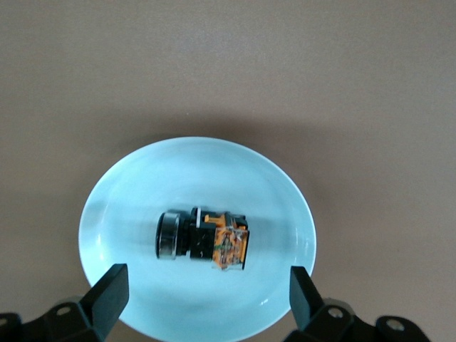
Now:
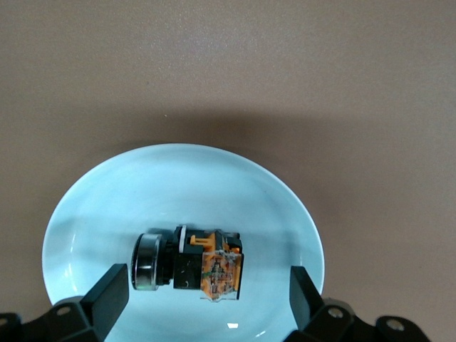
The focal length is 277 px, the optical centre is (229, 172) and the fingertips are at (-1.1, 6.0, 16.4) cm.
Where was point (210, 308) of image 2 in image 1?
[219, 277]
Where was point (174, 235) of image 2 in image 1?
[191, 214]
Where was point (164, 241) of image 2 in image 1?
[183, 219]
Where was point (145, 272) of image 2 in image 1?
[168, 243]
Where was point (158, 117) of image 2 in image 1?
[181, 114]
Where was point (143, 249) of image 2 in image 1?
[166, 225]
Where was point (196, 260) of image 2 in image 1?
[210, 234]
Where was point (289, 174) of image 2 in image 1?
[290, 167]
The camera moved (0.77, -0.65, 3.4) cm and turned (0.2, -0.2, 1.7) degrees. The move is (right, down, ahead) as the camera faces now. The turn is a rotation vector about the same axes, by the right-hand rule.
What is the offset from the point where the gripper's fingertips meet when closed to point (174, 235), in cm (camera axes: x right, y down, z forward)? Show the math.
Same point in image 1: (191, 214)
Lens distortion: small
Corrected for the turn = (191, 214) rotated by (-0.2, 0.2, -1.7) degrees = (193, 216)
Shift in x = 193 − 174 = 19 px
Pixels from centre = 193 − 229 = -36 px
Depth = (focal length × move right − pixels from centre × move ahead) ÷ shift = (277 × 0.77 − (-36) × 3.4) ÷ 19 = (213.29 − (-122.4)) ÷ 19 = 335.69 ÷ 19 = 17.7 cm
Right of the camera = (x − centre x) × depth ÷ focal length = (174 − 229) × 17.7 ÷ 277 = -3.5 cm
Down from the camera = (y − centre y) × depth ÷ focal length = (235 − 172) × 17.7 ÷ 277 = 4.0 cm
From the fingertips = (right, down, depth) − fingertips = (-3.5, 4.0, 17.7) − (-1.1, 6.0, 16.4) = (-2.4, -2.0, 1.3) cm
Between the fingers? no
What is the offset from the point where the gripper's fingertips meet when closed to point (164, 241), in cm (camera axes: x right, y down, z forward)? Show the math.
Same point in image 1: (183, 219)
Lens distortion: small
Corrected for the turn = (183, 219) rotated by (-0.2, 0.2, -1.7) degrees = (185, 221)
Shift in x = 185 − 164 = 21 px
Pixels from centre = 185 − 229 = -44 px
Depth = (focal length × move right − pixels from centre × move ahead) ÷ shift = (277 × 0.77 − (-44) × 3.4) ÷ 21 = (213.29 − (-149.6)) ÷ 21 = 362.89 ÷ 21 = 17.3 cm
Right of the camera = (x − centre x) × depth ÷ focal length = (164 − 229) × 17.3 ÷ 277 = -4.1 cm
Down from the camera = (y − centre y) × depth ÷ focal length = (241 − 172) × 17.3 ÷ 277 = 4.3 cm
From the fingertips = (right, down, depth) − fingertips = (-4.1, 4.3, 17.3) − (-1.1, 6.0, 16.4) = (-3.0, -1.7, 0.9) cm
Between the fingers? maybe
